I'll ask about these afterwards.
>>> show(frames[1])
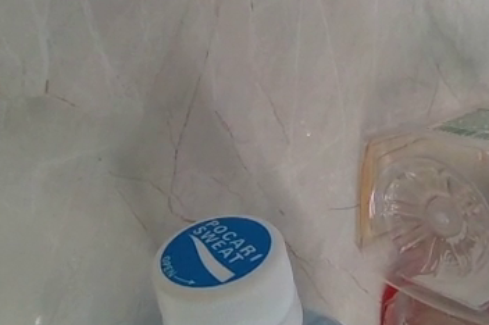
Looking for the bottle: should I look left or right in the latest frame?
right
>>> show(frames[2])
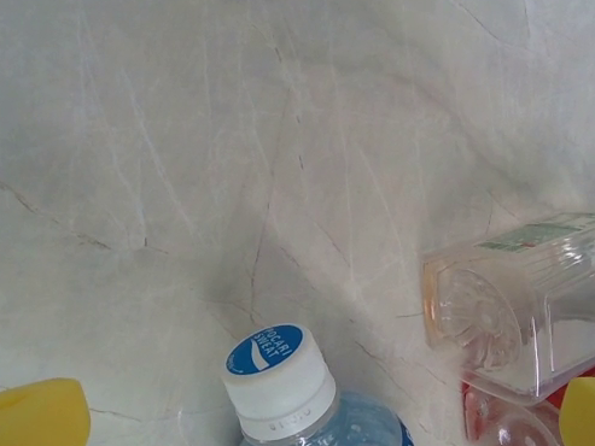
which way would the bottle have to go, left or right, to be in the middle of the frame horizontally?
left
